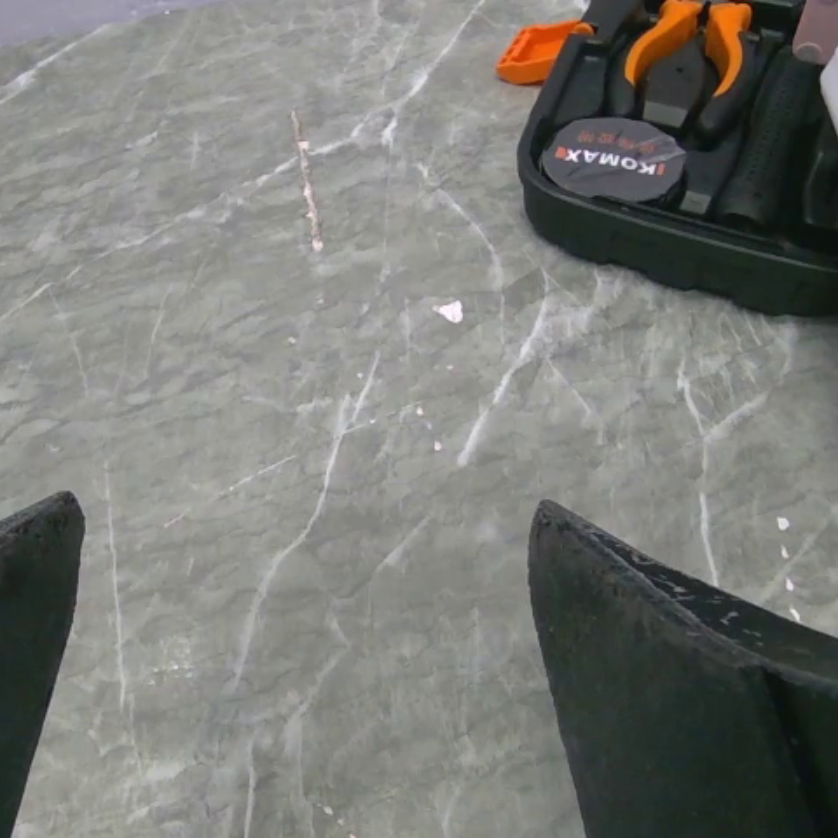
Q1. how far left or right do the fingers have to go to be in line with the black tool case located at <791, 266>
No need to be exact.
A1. 17cm right

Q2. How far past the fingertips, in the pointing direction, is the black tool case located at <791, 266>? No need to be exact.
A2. About 13cm

